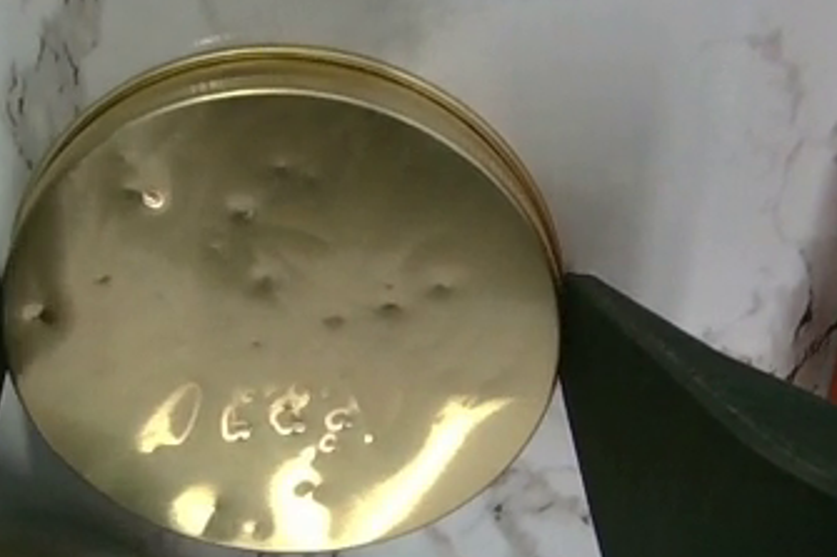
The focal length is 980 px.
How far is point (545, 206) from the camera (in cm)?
14.4
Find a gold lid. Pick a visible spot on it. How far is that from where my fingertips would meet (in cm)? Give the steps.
Where the fingertips would meet: pixel (279, 299), depth ≈ 14.9 cm
Gold lid: pixel (281, 266), depth ≈ 13.5 cm
Ahead = object depth - fingertip depth = 13.5 - 14.9 = -1.4 cm
Right of the fingertips ≈ 0.1 cm
Down from the fingertips ≈ -0.6 cm
Total distance = √(ahead² + right² + down²) = √((-1.4)² + 0.1² + (-0.6)²) = 1.5 cm
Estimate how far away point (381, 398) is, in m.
0.142
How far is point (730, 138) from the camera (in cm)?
13.9
